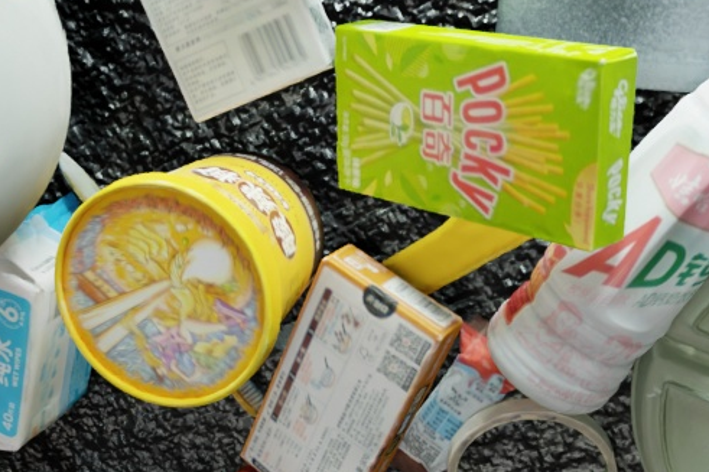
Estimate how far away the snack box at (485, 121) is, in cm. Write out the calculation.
Endpoints: (337, 132), (632, 132)
True size: about 13.8 cm
Size in the image = 632 - 337 = 295 px
Focal length: about 1330 px
Depth = focal length * true size / size in the image = 1330 * 13.8 / 295 = 62.2 cm
